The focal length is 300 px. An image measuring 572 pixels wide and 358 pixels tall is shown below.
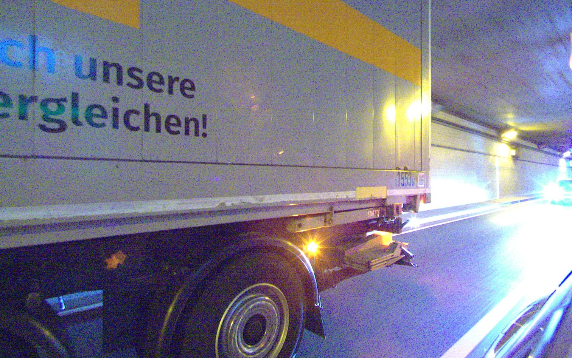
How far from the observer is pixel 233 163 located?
163 centimetres

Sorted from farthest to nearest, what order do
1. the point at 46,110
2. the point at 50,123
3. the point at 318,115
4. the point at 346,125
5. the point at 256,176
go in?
1. the point at 346,125
2. the point at 318,115
3. the point at 256,176
4. the point at 50,123
5. the point at 46,110

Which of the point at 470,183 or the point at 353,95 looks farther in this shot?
the point at 470,183

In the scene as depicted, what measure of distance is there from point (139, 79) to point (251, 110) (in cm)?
61

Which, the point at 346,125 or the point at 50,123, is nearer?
the point at 50,123

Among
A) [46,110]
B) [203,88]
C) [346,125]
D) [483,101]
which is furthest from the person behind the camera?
[483,101]

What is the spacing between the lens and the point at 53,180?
1.23m

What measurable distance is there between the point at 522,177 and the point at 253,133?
89.7 feet

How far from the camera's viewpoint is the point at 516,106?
13338mm

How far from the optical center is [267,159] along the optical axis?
1853 millimetres

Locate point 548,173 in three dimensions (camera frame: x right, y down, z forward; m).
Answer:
(25.01, -0.22, 27.83)

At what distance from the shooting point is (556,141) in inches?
1030

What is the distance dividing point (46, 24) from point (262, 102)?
1030mm

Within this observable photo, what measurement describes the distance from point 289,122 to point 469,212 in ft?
43.7

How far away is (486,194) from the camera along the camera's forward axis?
1699 centimetres

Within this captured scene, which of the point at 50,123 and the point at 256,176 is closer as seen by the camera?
the point at 50,123

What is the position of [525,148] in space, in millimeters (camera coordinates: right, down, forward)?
(18933, -2057, 22971)

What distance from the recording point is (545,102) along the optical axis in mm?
12718

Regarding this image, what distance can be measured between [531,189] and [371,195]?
94.3 feet

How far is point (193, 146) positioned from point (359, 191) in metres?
1.55

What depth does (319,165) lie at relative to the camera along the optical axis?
2270 mm

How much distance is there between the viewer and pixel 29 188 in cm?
118

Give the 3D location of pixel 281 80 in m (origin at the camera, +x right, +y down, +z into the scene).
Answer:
(0.00, -0.57, 1.84)
